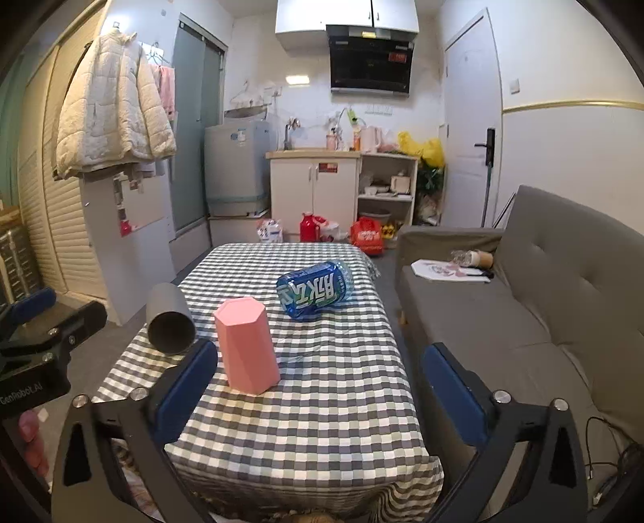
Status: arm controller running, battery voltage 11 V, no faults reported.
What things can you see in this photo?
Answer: There is a table with a checked cloth, a pink object, a blue packet, a dark grey cylinder, a sofa, a hanging white jacket, a cabinet and parts of robot grippers.
Between the point at pixel x=316, y=290 and the grey sofa at pixel x=523, y=313, how much farther out is the latter?
Answer: About 0.33 metres.
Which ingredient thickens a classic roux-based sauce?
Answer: Flour
what is distance between the point at pixel x=316, y=290 and the grey sofa at pixel x=523, y=313
Answer: About 0.84 metres.
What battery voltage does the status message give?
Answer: The battery voltage is 11 V.
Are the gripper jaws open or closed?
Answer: They are open
Does point x=393, y=244 fall at a range of less than 0.9 metres from the camera? Return a boolean.
Answer: False
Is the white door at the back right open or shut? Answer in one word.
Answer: Shut
